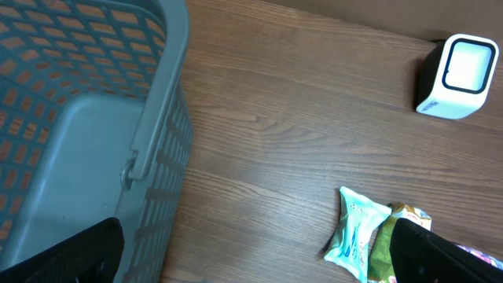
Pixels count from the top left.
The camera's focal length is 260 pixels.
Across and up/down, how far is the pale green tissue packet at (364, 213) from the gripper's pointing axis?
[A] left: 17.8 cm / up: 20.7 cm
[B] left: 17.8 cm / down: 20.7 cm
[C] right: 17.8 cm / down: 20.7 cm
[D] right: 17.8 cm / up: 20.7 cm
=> [C]
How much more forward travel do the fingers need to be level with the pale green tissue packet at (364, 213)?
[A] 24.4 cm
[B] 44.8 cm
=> [A]
